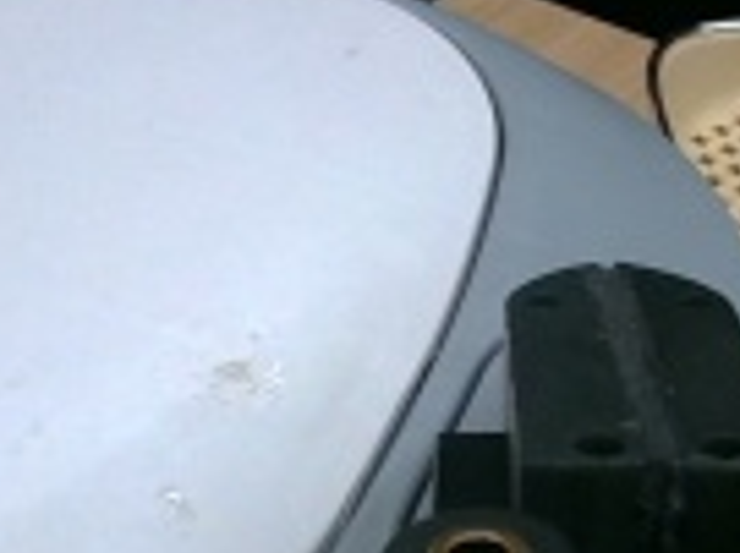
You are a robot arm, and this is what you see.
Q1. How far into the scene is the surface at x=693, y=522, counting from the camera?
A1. 0.079 m

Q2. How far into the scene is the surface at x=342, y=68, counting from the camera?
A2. 0.171 m

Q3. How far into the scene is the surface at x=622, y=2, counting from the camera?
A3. 1.391 m

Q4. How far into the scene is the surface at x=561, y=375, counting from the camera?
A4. 0.095 m

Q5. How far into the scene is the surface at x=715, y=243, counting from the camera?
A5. 0.145 m

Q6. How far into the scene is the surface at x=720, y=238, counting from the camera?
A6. 0.145 m

